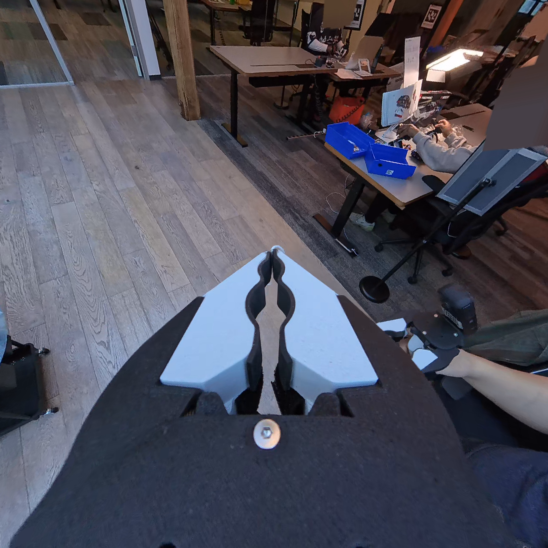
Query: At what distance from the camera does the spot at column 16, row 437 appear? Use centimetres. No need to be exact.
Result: 107 cm from the camera.
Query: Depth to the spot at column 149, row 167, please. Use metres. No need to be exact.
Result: Roughly 2.29 m.
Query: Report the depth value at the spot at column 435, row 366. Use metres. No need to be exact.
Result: It's about 0.34 m away.
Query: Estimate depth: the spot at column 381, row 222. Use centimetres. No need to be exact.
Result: Roughly 234 cm.
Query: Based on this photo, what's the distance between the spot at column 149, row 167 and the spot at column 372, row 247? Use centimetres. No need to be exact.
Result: Roughly 230 cm in a straight line.
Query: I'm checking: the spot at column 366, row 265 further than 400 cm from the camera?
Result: No.
